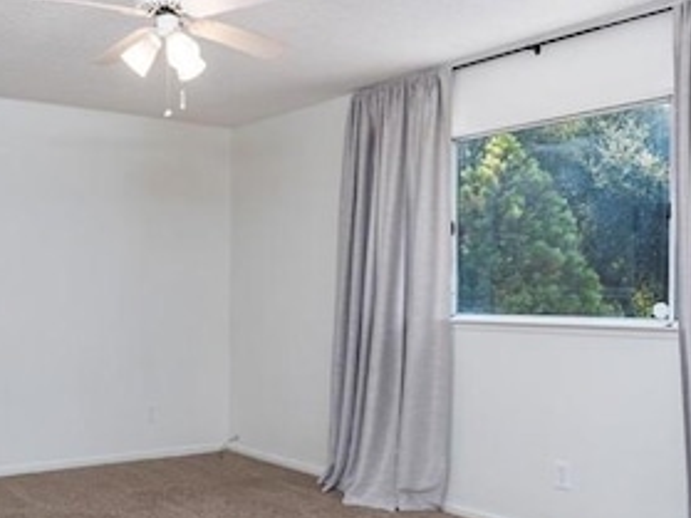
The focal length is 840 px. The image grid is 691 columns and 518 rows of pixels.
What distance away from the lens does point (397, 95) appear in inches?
194

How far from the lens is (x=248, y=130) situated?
6162 millimetres

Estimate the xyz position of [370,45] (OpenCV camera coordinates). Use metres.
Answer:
(0.10, -1.03, 4.31)

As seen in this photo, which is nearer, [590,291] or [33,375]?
[590,291]

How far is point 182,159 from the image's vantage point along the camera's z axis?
603cm

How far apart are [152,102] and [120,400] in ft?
6.63

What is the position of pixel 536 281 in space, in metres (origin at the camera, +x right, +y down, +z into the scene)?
(0.92, 0.12, 4.47)

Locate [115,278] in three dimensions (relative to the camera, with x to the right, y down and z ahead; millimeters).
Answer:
(-1583, 132, 5626)

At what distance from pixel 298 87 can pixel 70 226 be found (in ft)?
5.72

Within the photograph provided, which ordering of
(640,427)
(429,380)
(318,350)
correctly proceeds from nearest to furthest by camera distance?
(640,427)
(429,380)
(318,350)

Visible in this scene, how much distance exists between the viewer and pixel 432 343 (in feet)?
15.3

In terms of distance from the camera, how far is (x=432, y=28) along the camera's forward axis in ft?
13.4

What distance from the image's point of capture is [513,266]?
4562 mm

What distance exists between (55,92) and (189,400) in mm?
2370

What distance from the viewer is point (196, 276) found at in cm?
609

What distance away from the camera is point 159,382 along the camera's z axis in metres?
5.85

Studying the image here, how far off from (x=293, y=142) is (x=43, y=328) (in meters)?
2.09

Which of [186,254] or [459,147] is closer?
[459,147]

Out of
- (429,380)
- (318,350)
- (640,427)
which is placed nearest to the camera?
(640,427)

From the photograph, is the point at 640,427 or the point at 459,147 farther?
the point at 459,147

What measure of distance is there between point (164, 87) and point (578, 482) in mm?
3102

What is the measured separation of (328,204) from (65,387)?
6.90ft

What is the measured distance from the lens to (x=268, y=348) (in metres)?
5.92
